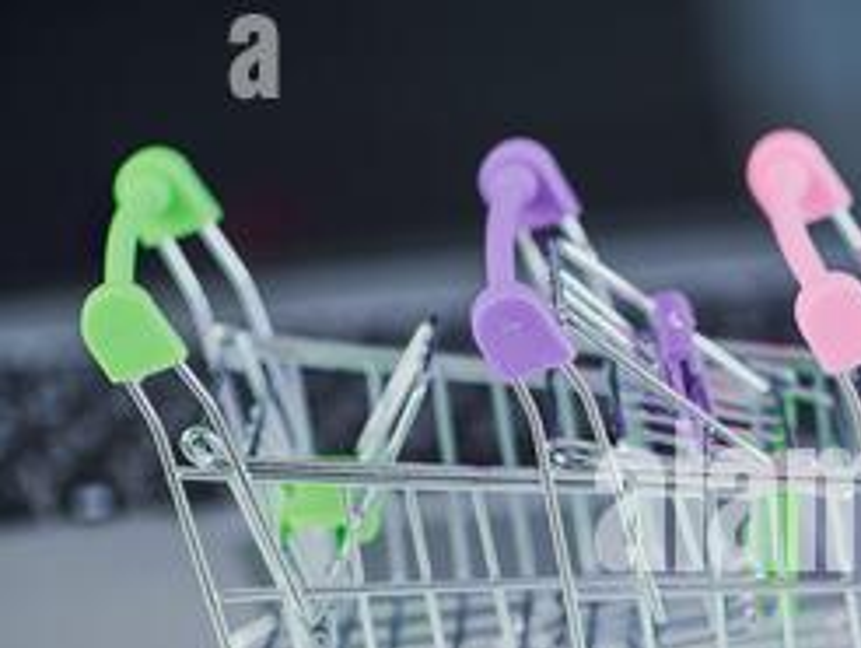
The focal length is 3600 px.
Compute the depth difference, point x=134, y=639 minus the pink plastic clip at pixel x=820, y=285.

125 mm

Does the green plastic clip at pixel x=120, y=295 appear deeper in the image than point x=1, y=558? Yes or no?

no

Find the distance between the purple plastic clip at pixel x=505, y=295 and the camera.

484 mm

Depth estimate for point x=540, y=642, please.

574 mm

